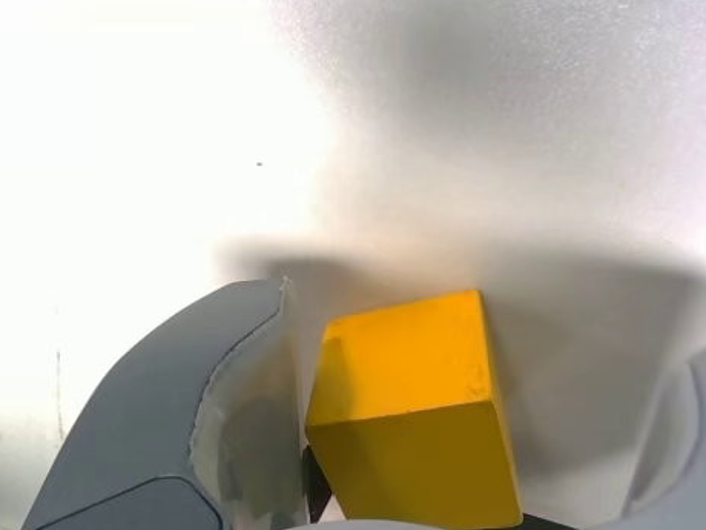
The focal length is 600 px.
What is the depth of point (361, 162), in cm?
13.2
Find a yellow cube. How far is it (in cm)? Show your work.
Location: (405, 424)
Endpoints: (311, 444), (501, 406)
Span in the image = √((501 - 311)² + (444 - 406)²) = 194 px
Physical span ≈ 3.8 cm
Distance = focal length · physical span / span in the image = 600 · 3.8 / 194 = 11.8 cm
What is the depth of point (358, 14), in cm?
11.5
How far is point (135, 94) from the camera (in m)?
0.13
